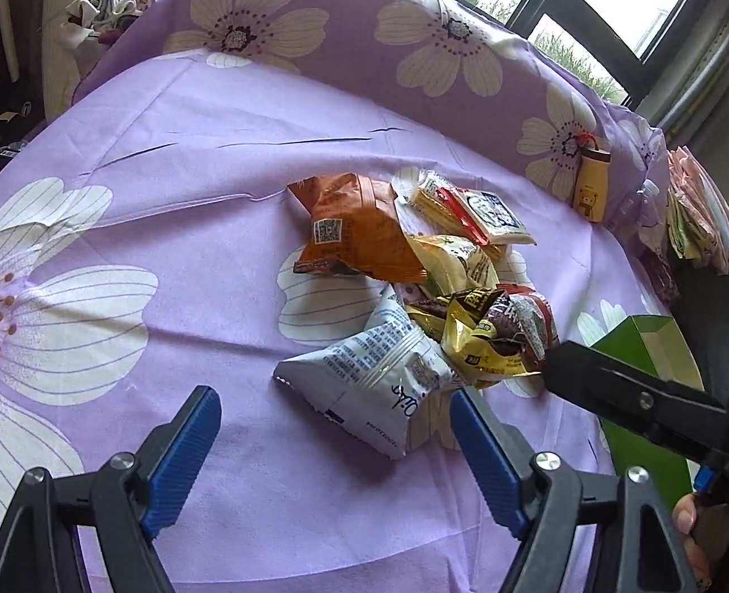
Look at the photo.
For this image, determine the depth of the spot at 525,322.

0.239m

Locate a yellow wrapper with one point.

486,337

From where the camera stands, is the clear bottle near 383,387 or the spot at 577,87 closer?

There isn't a clear bottle in this view.

Please report how much more distance separates the camera from the spot at 437,93 than from the spot at 360,474.

0.306m

Of the white-and-blue snack packet near 368,377 and the spot at 175,444, which has the smaller depth?

The spot at 175,444

